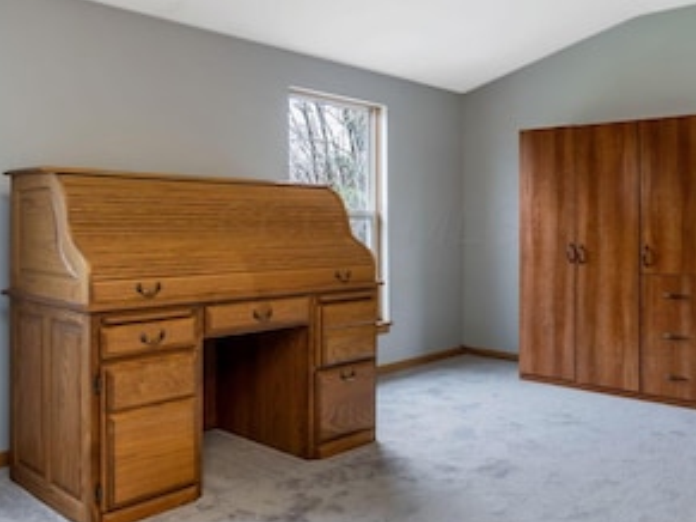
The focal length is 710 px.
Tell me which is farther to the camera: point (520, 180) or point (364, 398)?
point (520, 180)

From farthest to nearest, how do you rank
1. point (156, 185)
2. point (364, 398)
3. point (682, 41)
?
point (682, 41) > point (364, 398) > point (156, 185)

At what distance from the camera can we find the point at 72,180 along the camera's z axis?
2.69 m

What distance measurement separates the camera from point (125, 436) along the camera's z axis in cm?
261

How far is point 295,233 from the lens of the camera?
3300mm

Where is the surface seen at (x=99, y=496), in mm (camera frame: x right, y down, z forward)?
(-867, 820, 2553)

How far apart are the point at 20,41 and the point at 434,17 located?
2219mm

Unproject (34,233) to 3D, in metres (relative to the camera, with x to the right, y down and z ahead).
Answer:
(-1.24, -0.11, 2.84)

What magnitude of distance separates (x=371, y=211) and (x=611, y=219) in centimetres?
159

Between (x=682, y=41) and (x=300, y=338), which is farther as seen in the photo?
(x=682, y=41)

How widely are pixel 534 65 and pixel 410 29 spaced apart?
1.36 metres

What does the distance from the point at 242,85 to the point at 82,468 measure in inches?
89.4

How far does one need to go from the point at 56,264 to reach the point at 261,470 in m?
1.23

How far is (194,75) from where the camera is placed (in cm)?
378

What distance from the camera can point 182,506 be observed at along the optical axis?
2.76 meters

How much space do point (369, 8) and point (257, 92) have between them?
2.64 ft

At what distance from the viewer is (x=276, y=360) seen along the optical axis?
3.39 meters

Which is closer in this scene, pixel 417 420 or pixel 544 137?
pixel 417 420

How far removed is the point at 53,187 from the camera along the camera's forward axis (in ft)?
8.78

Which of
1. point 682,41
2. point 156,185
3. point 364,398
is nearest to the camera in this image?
point 156,185

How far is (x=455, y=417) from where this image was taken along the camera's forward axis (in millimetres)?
3917

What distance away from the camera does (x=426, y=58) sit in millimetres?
4664

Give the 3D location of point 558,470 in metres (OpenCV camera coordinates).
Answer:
(0.92, 0.91, 3.11)
